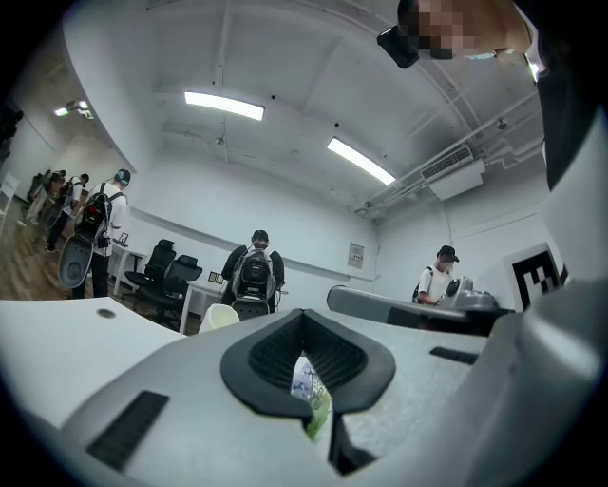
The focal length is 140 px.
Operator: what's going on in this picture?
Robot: it's a fisheye view from a gripper in a white-walled room with long ceiling lights, where several people wearing caps and backpacks stand around at desks.
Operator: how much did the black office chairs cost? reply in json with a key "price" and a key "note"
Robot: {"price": null, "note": "can't tell the price from a photo"}
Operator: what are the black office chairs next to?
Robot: they're next to the white desks.
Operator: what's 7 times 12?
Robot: it's 84
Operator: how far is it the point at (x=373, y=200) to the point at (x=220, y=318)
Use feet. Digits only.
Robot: 11.6
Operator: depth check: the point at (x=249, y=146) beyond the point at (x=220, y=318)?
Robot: Yes
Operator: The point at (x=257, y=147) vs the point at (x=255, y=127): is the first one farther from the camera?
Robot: Yes
